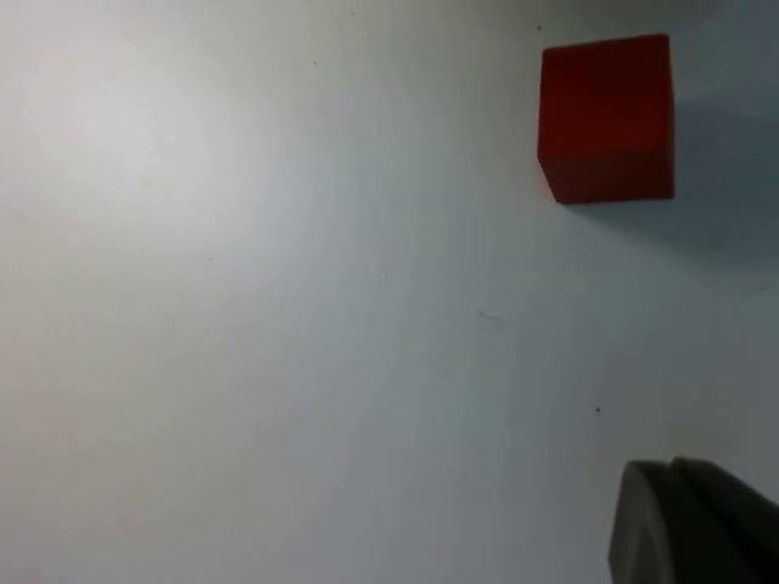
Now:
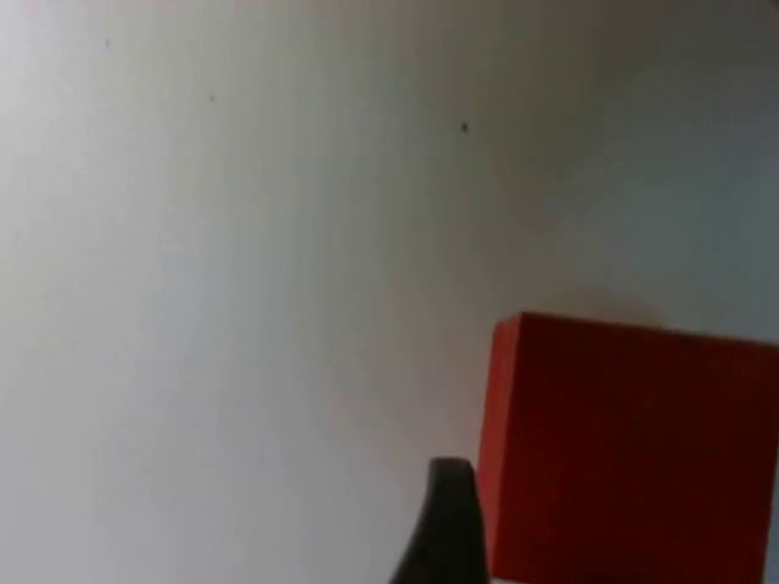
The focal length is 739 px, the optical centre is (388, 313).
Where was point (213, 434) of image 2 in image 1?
[420, 197]
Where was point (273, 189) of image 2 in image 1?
[444, 77]
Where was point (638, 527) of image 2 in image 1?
[607, 125]
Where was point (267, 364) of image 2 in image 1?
[445, 159]
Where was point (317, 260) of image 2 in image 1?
[468, 105]
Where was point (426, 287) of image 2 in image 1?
[526, 104]
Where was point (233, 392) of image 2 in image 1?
[429, 175]
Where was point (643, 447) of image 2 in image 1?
[605, 90]
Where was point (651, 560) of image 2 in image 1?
[615, 138]
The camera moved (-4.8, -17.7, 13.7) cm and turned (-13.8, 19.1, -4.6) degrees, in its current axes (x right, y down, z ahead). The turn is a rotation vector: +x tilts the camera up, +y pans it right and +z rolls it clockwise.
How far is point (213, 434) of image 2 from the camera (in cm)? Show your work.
Match in image 1: (420, 197)
Lens distortion: small
Without the rotation = (420, 197) rotated by (13.8, -19.1, 4.6) degrees = (178, -15)
Disparity in y = -15 - 434 = -449 px
Pixels from centre = -15 - 313 = -328 px
Depth = (focal length * move down - pixels from centre * move ahead) / disparity = (739 * (-17.7) - (-328) * 13.7) / (-449) = (-13080.3 - (-4493.6)) / (-449) = -8586.7 / (-449) = 19.1 cm
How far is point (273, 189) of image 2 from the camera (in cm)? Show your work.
Match in image 1: (444, 77)
Lens distortion: small
Without the rotation = (444, 77) rotated by (13.8, -19.1, 4.6) degrees = (214, -156)
Disparity in y = -156 - 189 = -345 px
Pixels from centre = -156 - 313 = -469 px
Depth = (focal length * move down - pixels from centre * move ahead) / disparity = (739 * (-17.7) - (-469) * 13.7) / (-345) = (-13080.3 - (-6425.3)) / (-345) = -6655 / (-345) = 19.3 cm
